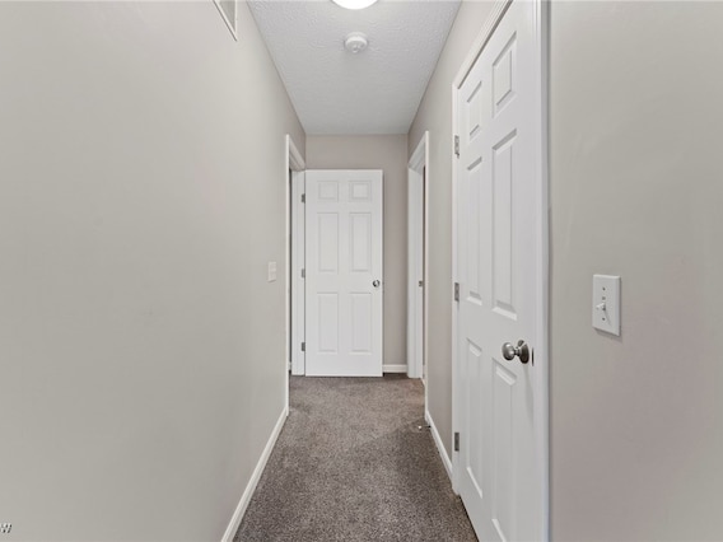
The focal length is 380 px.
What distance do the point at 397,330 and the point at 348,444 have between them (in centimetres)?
163

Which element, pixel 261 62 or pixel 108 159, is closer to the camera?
pixel 108 159

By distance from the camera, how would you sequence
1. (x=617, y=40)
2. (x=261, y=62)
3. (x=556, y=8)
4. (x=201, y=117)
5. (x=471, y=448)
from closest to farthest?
(x=617, y=40) < (x=556, y=8) < (x=201, y=117) < (x=471, y=448) < (x=261, y=62)

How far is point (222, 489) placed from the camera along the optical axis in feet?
4.73

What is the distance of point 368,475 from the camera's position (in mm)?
2005

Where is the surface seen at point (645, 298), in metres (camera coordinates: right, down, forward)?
(0.51, 0.05, 0.70)

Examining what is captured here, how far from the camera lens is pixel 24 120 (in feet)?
1.93

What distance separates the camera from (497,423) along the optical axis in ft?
4.57

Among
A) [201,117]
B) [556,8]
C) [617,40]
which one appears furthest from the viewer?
[201,117]

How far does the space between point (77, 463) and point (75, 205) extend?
49 centimetres

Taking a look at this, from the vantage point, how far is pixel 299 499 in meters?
1.80

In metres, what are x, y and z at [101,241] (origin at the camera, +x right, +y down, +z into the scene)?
(-0.55, -0.06, 0.77)

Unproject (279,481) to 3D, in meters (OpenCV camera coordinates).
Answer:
(-0.43, 1.09, 1.94)

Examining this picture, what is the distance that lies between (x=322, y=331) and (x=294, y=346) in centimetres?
32

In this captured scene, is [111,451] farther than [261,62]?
No

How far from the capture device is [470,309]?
1678 millimetres

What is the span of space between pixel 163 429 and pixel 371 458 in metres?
1.44

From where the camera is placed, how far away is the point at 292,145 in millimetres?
2917

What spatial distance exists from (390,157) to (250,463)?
2.93 metres

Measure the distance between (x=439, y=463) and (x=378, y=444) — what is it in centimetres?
38

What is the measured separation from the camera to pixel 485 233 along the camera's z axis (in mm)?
1496

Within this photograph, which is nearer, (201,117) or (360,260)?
(201,117)

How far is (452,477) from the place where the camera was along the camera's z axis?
190 centimetres
